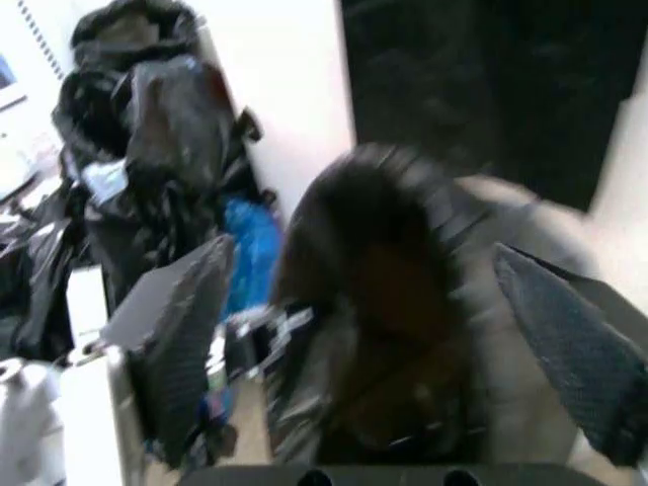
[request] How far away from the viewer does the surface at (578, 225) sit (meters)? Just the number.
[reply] 0.436
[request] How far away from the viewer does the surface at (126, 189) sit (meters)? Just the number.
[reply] 0.586
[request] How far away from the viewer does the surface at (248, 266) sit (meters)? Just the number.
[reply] 0.693
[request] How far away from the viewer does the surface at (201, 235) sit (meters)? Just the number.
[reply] 0.664
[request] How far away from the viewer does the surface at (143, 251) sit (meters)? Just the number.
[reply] 0.610
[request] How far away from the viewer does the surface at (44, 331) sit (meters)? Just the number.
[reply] 0.557
